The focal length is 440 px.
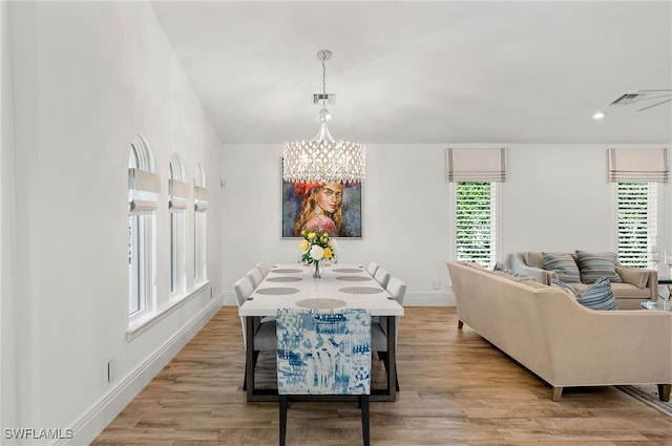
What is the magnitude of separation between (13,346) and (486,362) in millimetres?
3603

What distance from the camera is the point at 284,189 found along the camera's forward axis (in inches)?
260

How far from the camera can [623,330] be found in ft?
10.3

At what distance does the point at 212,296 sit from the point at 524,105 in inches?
188

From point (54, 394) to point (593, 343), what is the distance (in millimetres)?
3407

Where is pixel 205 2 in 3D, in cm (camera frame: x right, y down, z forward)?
(-111, -188, 374)

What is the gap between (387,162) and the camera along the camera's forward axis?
21.8 feet

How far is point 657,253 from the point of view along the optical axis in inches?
206

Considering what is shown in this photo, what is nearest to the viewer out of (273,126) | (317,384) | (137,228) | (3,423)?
(3,423)

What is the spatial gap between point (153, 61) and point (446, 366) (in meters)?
3.72

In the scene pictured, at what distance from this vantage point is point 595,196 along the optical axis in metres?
6.66

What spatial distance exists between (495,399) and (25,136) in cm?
335

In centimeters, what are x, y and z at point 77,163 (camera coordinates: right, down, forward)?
(-147, -34, 250)

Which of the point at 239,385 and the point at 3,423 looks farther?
the point at 239,385

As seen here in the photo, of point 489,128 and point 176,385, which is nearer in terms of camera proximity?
point 176,385

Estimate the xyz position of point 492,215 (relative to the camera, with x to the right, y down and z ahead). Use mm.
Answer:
(2377, -111, 6664)

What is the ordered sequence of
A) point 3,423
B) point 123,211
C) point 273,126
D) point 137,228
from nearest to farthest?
point 3,423
point 123,211
point 137,228
point 273,126

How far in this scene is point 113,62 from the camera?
3.01m

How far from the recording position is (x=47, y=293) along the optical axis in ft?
7.27

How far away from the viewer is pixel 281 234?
663 cm

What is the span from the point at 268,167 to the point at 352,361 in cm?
458

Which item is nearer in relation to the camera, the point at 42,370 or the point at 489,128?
the point at 42,370

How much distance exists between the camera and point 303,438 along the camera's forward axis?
267 centimetres
